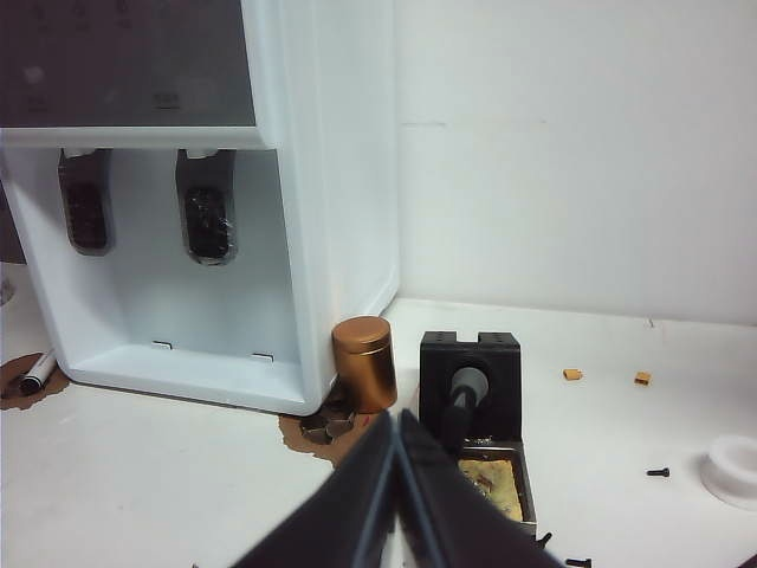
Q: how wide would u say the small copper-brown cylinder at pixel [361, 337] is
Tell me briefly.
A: Edge to edge, the small copper-brown cylinder at pixel [361, 337] spans 44 millimeters.
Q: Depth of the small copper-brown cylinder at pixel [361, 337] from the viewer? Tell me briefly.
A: In camera coordinates, the small copper-brown cylinder at pixel [361, 337] has a depth of 410 millimeters.
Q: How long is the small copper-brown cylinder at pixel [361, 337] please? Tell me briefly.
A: In real life, the small copper-brown cylinder at pixel [361, 337] is about 75 millimeters long.
